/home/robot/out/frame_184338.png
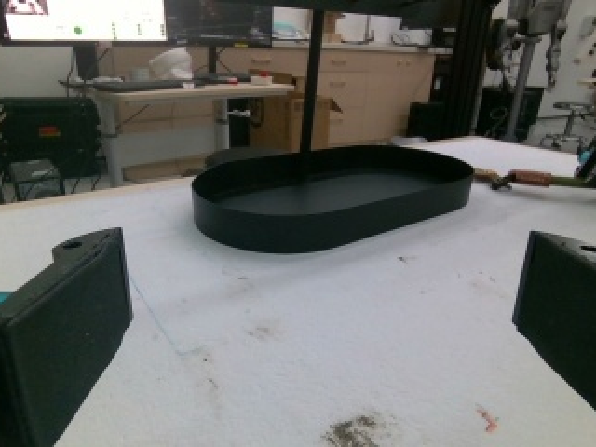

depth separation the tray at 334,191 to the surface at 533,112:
11 ft.
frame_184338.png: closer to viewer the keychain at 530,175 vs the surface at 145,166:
The keychain at 530,175.
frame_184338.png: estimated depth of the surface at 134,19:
5 ft.
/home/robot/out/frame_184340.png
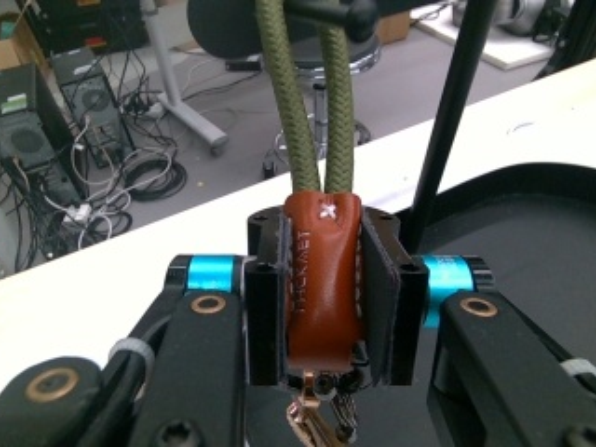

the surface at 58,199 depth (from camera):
4 ft.
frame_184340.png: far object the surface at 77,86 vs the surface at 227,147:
The surface at 227,147.
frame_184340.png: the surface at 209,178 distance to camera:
5 ft.
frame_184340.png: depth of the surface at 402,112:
5 ft.
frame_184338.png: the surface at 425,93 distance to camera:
11 ft.
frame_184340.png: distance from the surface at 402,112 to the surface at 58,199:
4 ft.
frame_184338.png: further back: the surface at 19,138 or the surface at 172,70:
The surface at 19,138.
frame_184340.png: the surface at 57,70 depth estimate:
4 ft.
